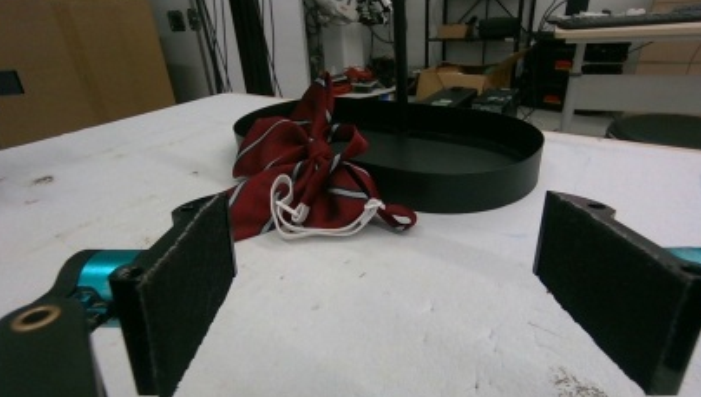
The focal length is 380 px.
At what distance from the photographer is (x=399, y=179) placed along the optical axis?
0.841 feet

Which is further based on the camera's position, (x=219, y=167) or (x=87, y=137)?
(x=87, y=137)

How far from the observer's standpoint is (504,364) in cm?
14.9

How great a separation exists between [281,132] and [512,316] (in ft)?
0.685

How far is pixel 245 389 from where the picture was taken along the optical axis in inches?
5.76

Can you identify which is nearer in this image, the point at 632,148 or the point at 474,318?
the point at 474,318

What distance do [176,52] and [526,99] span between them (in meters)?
2.276

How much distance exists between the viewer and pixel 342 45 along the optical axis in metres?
2.931

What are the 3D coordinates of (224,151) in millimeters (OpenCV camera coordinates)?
(-134, -50, 400)

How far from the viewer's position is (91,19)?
158.0 centimetres

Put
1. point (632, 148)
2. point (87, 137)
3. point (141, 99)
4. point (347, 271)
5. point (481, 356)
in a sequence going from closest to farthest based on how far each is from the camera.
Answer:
point (481, 356) → point (347, 271) → point (632, 148) → point (87, 137) → point (141, 99)

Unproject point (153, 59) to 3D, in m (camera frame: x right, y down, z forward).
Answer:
(-0.948, -0.668, 1.791)

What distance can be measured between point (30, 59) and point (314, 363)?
1938 mm

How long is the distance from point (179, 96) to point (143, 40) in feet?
2.070

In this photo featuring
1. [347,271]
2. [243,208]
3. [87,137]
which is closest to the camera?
[347,271]

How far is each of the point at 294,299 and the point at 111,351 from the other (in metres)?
0.085

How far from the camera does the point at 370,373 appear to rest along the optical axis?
150mm

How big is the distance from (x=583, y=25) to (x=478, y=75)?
116.9cm

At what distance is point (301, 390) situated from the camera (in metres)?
0.144

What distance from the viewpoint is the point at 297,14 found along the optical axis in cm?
238.3

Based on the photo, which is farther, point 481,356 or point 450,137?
point 450,137

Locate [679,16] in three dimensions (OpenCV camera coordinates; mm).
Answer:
(977, -542, 1133)

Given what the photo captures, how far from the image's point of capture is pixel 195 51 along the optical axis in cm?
211.9
